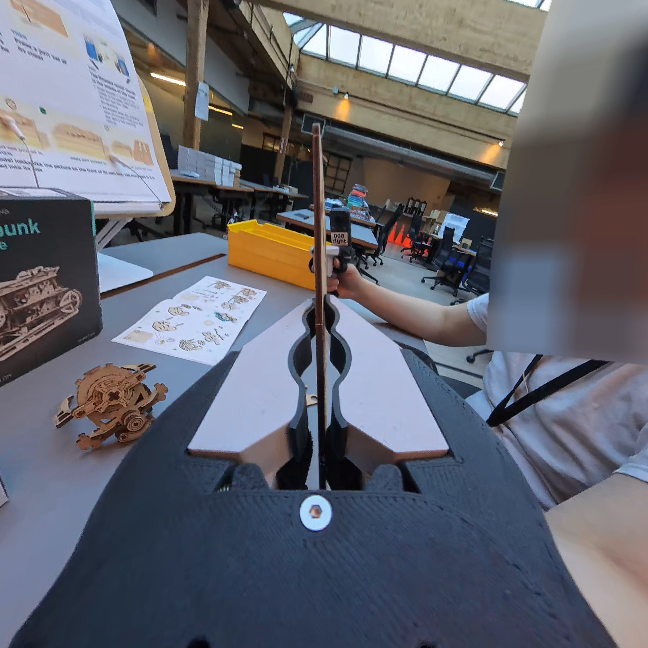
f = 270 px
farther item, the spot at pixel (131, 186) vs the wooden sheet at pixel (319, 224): The spot at pixel (131, 186).
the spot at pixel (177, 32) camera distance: 4.7 m.
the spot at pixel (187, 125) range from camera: 4.0 m.
